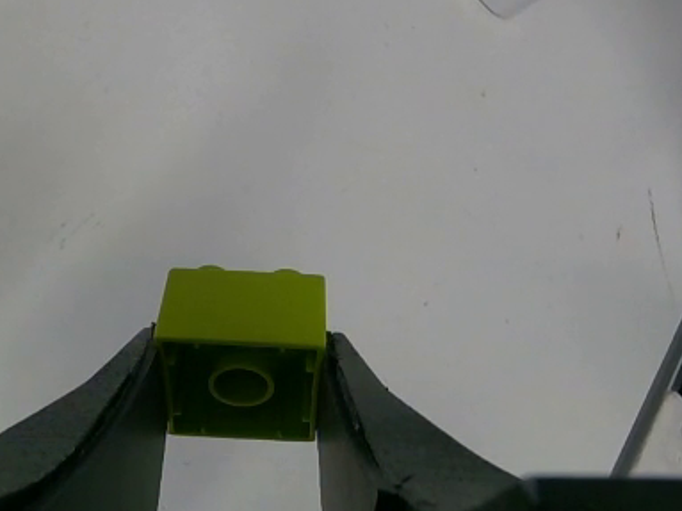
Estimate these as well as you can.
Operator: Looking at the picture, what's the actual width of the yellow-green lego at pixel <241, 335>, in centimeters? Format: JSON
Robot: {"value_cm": 3}
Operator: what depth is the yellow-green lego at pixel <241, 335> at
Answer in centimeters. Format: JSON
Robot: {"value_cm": 13}
